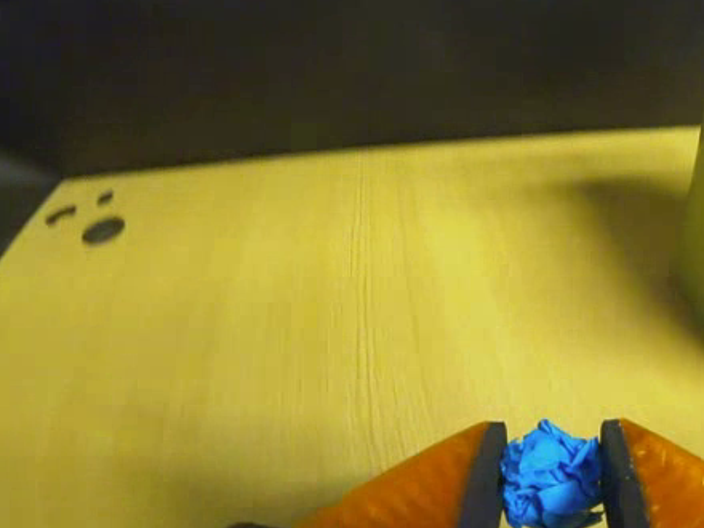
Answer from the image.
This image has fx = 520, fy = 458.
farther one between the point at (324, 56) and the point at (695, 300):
point at (324, 56)
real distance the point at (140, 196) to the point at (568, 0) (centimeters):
49.7
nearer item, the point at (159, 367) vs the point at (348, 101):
point at (159, 367)
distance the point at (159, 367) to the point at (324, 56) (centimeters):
32.2
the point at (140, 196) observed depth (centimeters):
54.3
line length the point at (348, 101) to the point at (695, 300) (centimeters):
37.1
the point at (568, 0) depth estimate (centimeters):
37.4
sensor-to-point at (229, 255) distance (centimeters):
44.5
